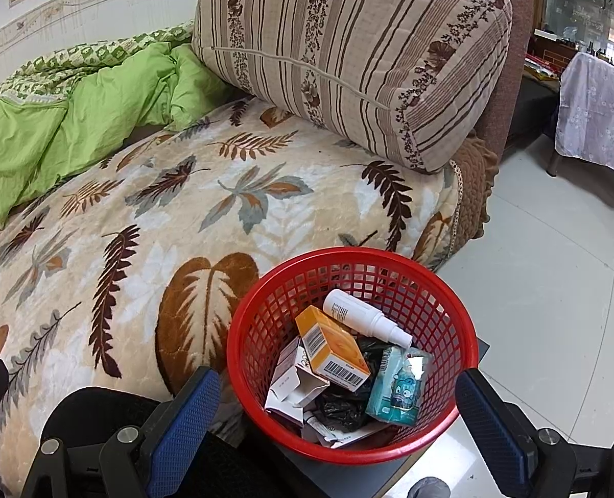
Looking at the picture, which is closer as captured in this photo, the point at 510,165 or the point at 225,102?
the point at 225,102

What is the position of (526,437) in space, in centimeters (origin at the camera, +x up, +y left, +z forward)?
(-4.8, -5.7, 5.6)

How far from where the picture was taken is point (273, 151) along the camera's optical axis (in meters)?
0.539

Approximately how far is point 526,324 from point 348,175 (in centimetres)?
67.9

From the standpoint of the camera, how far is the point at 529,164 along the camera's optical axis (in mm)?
1396

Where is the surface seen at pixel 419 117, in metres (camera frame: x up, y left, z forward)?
(0.172, -0.139, 0.360)

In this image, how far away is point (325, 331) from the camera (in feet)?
0.909

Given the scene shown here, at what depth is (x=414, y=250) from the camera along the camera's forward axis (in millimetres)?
457

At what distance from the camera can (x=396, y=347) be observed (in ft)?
0.938

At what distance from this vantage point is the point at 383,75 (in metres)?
0.370

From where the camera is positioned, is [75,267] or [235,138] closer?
[75,267]

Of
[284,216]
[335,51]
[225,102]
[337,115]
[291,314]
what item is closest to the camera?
[291,314]

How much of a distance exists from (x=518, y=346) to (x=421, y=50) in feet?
2.404

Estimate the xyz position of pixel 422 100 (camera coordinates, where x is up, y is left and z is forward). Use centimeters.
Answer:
(19.1, -13.9, 34.5)

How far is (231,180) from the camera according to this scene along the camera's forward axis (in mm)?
463

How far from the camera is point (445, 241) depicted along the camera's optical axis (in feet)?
1.762

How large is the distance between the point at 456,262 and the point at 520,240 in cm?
31.9

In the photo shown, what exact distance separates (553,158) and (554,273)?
0.915m

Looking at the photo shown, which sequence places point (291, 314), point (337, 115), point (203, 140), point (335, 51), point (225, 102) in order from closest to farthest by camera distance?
point (291, 314) < point (335, 51) < point (337, 115) < point (203, 140) < point (225, 102)

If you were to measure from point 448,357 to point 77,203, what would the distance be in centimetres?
66.7

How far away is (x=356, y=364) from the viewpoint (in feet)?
0.818

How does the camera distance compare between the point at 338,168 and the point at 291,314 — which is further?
the point at 338,168

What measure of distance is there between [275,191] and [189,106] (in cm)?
44.8
